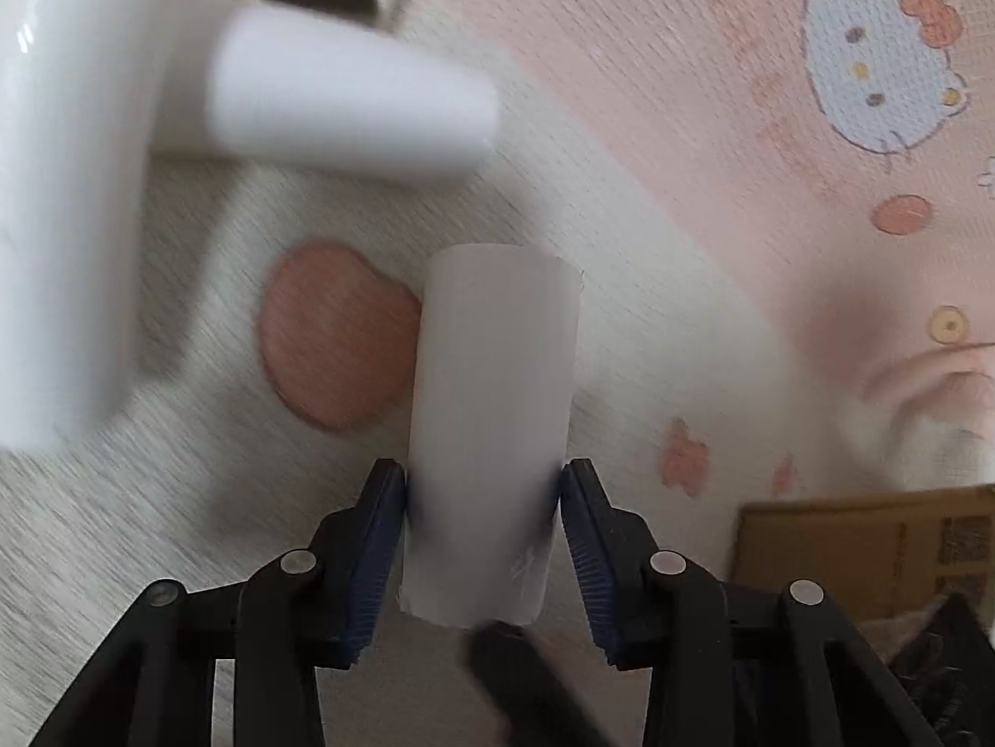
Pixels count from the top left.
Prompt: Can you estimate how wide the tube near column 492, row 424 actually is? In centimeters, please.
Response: 4.0 cm

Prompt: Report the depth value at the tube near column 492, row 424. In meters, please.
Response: 0.113 m

